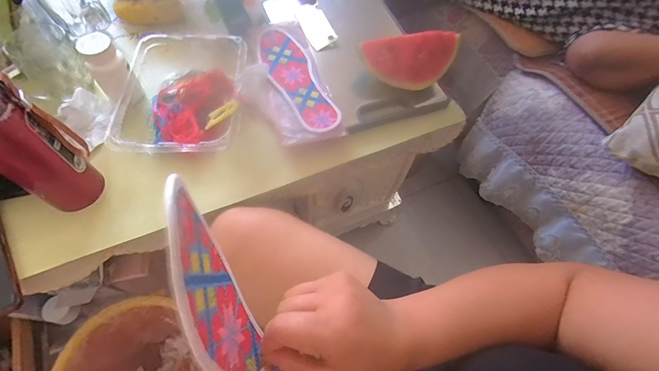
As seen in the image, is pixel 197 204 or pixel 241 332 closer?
pixel 241 332

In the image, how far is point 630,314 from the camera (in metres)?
0.233

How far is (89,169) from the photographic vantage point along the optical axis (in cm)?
42.3

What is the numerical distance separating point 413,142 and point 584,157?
1.305 feet

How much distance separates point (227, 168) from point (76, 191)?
188 mm

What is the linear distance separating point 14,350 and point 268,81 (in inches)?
25.26

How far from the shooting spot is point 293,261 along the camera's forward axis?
428 millimetres

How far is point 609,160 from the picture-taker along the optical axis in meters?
0.632

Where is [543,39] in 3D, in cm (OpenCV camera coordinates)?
(51.5, -35.2, 77.9)

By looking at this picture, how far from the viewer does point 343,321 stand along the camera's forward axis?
0.222m

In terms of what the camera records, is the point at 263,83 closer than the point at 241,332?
No

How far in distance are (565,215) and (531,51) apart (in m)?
0.401

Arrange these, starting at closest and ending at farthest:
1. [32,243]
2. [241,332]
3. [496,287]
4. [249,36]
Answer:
[241,332], [496,287], [32,243], [249,36]

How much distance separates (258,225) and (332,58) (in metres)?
0.331

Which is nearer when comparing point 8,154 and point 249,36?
point 8,154

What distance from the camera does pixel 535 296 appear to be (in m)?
0.286

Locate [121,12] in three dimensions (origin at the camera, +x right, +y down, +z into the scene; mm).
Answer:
(-378, -313, 586)

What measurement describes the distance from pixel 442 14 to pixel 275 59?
0.605 meters

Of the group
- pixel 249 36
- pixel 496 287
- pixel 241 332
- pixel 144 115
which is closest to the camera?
pixel 241 332

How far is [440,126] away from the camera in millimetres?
547

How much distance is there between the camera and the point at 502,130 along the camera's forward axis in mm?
776

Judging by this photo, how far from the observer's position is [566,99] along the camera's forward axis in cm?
69.1

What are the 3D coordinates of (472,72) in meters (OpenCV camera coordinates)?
(0.402, -0.316, 0.910)
